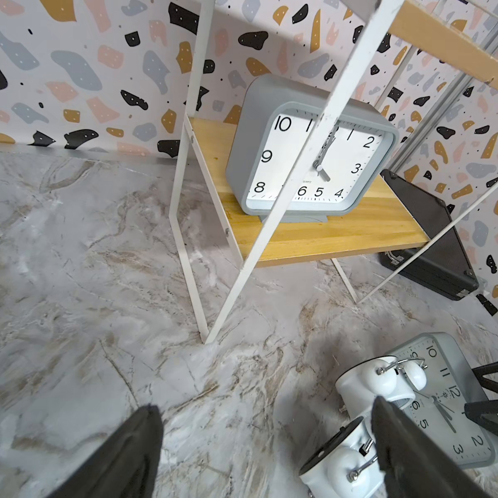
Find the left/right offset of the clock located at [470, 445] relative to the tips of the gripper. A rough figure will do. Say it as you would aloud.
right by nine inches
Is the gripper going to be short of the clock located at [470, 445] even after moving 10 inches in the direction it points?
no
